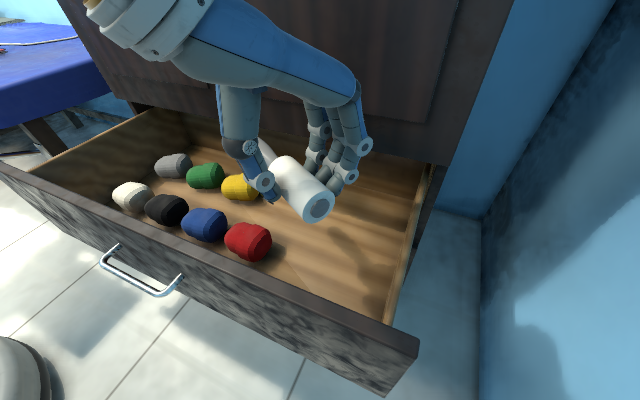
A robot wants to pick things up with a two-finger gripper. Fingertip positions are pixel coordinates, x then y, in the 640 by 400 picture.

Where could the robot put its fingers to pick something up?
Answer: [[244, 264], [274, 231]]

